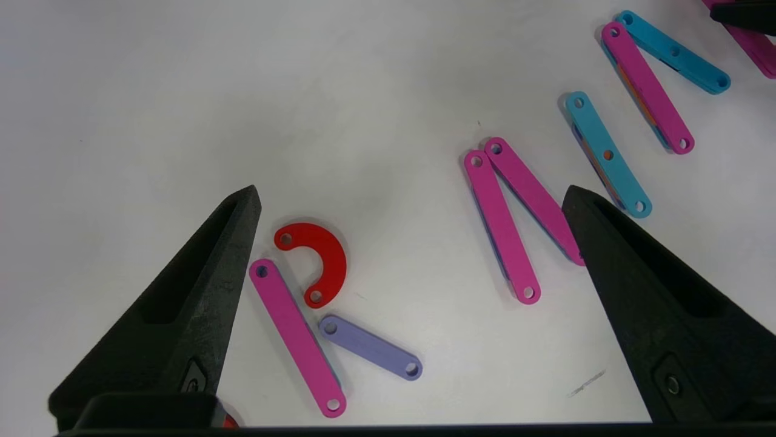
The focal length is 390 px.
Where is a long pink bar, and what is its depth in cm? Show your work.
Pixel: (289, 322)
Edges: (257, 261), (339, 414)
Apparent size = sqrt((339 - 257)**2 + (414 - 261)**2) = 174 px
True size ~ 13.1 cm
Depth = focal length * true size / apparent size = 390 * 13.1 / 174 = 29.4 cm
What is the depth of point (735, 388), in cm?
6.5
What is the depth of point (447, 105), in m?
0.327
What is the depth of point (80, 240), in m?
0.298
